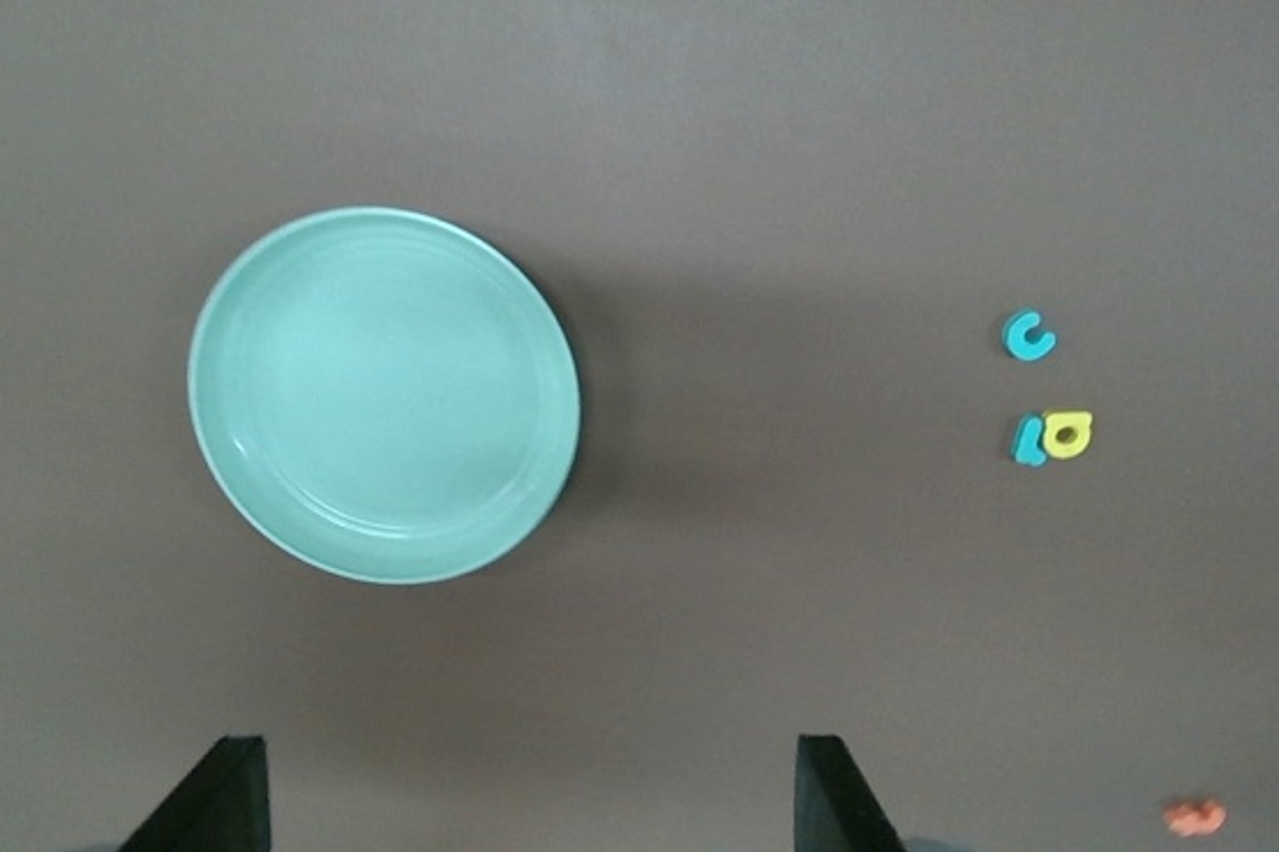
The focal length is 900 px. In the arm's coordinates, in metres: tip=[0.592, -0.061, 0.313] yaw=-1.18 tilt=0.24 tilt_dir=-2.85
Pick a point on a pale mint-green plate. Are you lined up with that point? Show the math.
Pale mint-green plate: pixel (386, 382)
Where the gripper would land: (585, 339)
Error right in the image ≈ -0.105 m
Error up in the image ≈ -0.021 m
Image right, in the arm's axes = (cos(yaw), sin(yaw)) = (cos(-1.18), sin(-1.18)) = (0.381, -0.925)
Image up, in the arm's axes = (-sin(yaw), cos(yaw)) = (0.925, 0.381)
Move = error right × image right + error up × image up = -0.105 × (0.381, -0.925) + (-0.021) × (0.925, 0.381) = (-0.059, 0.089) m
Target = tip + move = (0.592, -0.061) + (-0.059, 0.089) = (0.533, 0.028) m
Distance to move = √((-0.059)² + 0.089²) = 0.107 m
Lined up (within 0.02 m)? 0.107 ≥ 0.02, so no
